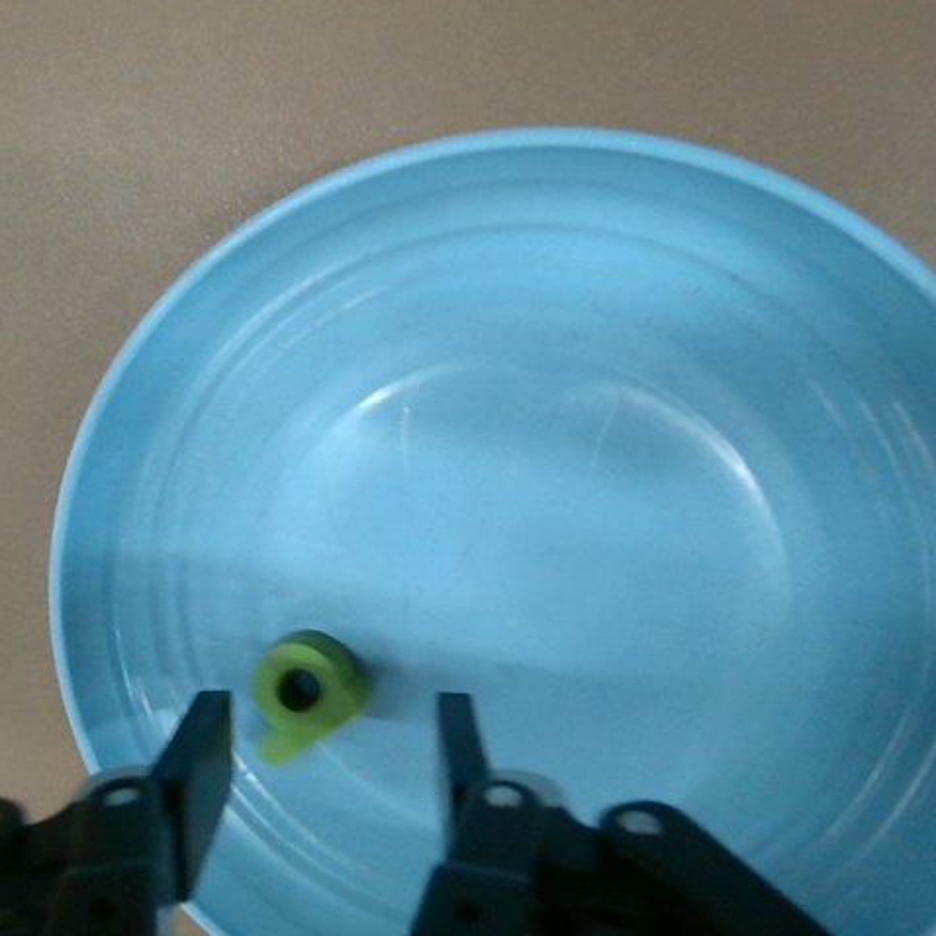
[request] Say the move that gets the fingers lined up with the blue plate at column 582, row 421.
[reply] 0.05 m right / 0.07 m up
